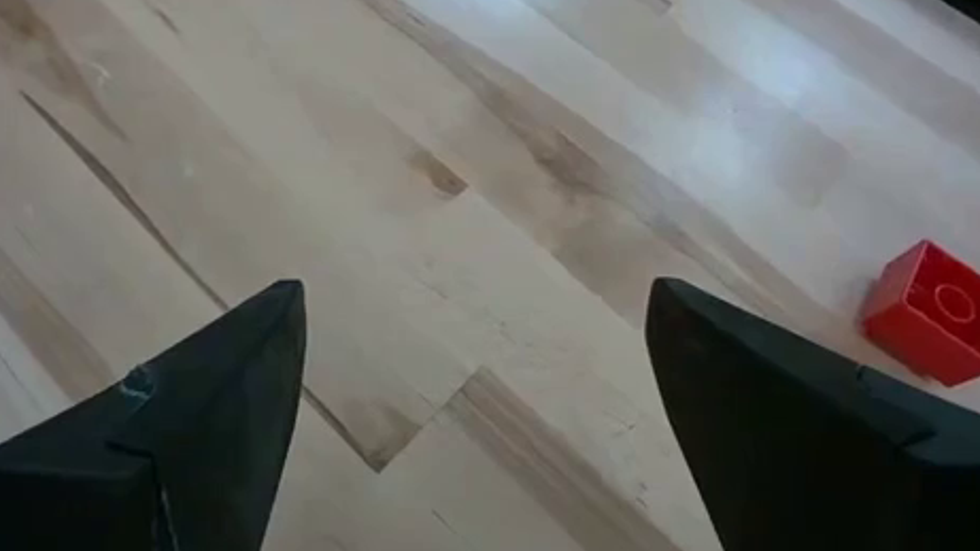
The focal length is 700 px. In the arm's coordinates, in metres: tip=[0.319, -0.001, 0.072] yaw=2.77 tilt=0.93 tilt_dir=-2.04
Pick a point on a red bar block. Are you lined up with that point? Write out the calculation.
Red bar block: pixel (934, 309)
Spot straight below the gripper: (421, 447)
Offset right in the picture ≈ 0.159 m
Offset up in the picture ≈ 0.044 m
Picture right, in the arm's axes = (cos(yaw), sin(yaw)) = (cos(2.77), sin(2.77)) = (-0.932, 0.363)
Picture up, in the arm's axes = (-sin(yaw), cos(yaw)) = (-0.363, -0.932)
Move = offset right * picture right + offset up * picture up = 0.159 * (-0.932, 0.363) + 0.044 * (-0.363, -0.932) = (-0.164, 0.017) m
Goal = tip + move = (0.319, -0.001) + (-0.164, 0.017) = (0.155, 0.016) m
Distance to move = sqrt((-0.164)^2 + 0.017^2) = 0.165 m
Lined up (within 0.02 m)? 0.165 >= 0.02, so no
